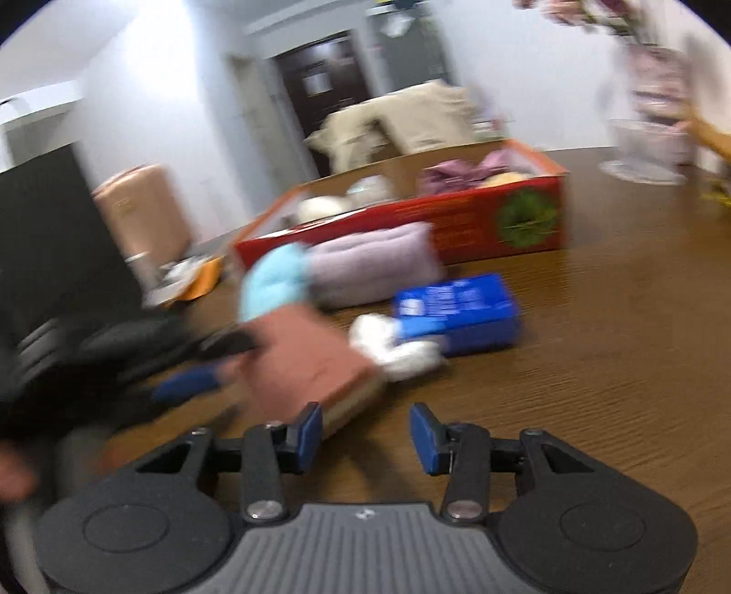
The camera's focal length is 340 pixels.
Roughly how far is the spot at pixel column 474, row 546 from the long red box seen at column 457, row 219 in the actual scene? Round it.
26 cm.
I want to know how far the long red box seen at column 457, row 219 is from the camera. Round it.
26 cm.
I'd like the distance from the camera to the spot at pixel column 558, row 369. Round it.
18 cm.
Along the viewing direction, how far away is the blue packet seen at column 457, row 311? Round it.
20 cm.
how about the brown wooden table seen at column 616, row 329, is it farther than 40 cm from the camera
No.
depth of the spot at pixel column 421, row 120
Round it.
98 cm.
The spot at pixel column 454, row 214 is how far from the camera? Round it.
26 cm.
From where this photo was taken, how far away is the spot at pixel column 270, row 94? Round it.
348 cm.
